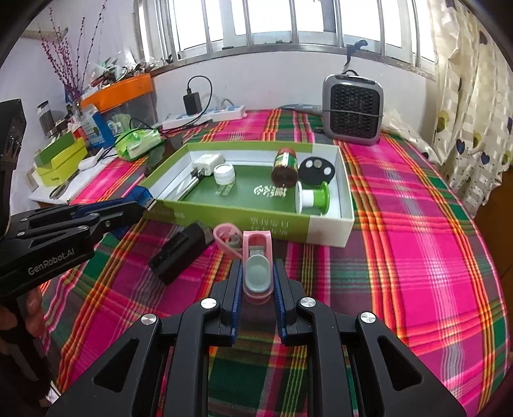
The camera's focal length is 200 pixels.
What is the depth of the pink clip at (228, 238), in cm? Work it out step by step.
Real span ≈ 3.0 cm
Edge pixels: (228, 223), (228, 256)
Apparent span = 256 - 223 = 33 px
Depth = focal length × real span / apparent span = 200 × 3.0 / 33 = 18.2 cm
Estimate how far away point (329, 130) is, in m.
0.327
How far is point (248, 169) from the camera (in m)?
0.277
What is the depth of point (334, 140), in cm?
33.4
